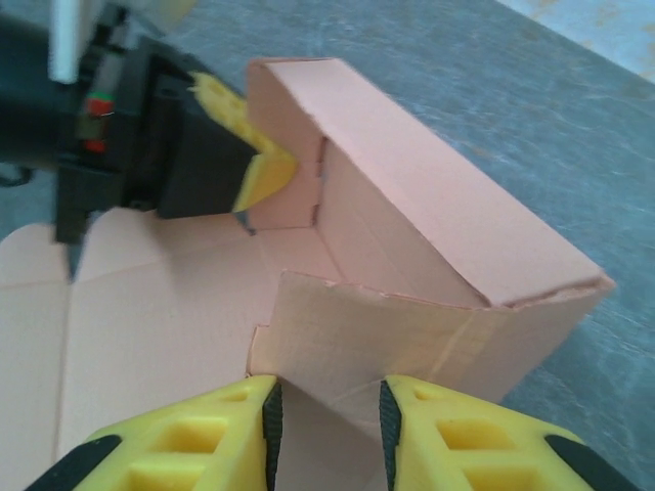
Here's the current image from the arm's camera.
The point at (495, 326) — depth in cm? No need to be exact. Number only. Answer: 9
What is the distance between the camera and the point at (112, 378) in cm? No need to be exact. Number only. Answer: 17
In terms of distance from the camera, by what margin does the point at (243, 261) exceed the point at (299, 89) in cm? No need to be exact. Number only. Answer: 6
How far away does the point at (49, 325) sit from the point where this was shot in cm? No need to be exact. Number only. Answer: 19
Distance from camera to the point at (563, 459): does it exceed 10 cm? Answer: No.
